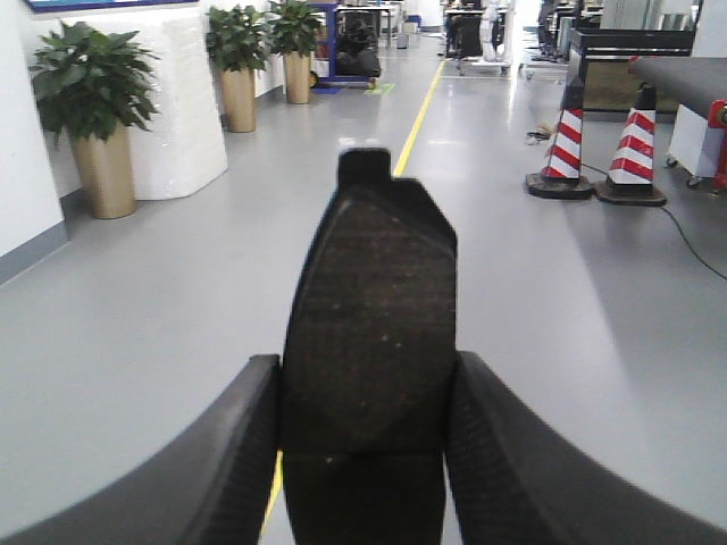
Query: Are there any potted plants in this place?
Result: Yes, several.
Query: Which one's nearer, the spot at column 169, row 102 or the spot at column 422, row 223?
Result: The spot at column 422, row 223
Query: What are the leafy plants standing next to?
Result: The leafy plants are standing next to white walls or pillars on the left.
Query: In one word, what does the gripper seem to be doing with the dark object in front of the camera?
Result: Holding
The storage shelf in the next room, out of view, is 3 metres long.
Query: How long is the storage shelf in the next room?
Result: 3 metres
